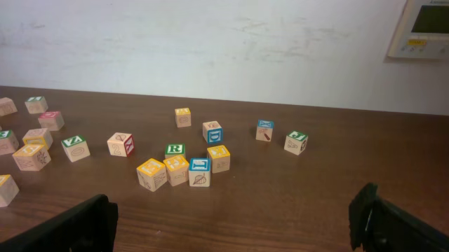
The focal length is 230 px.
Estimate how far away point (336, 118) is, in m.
0.563
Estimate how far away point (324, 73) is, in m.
0.582
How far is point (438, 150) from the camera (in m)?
0.453
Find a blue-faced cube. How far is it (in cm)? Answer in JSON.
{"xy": [212, 129], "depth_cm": 43.7}
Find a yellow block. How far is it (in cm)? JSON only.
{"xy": [219, 151], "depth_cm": 36.9}
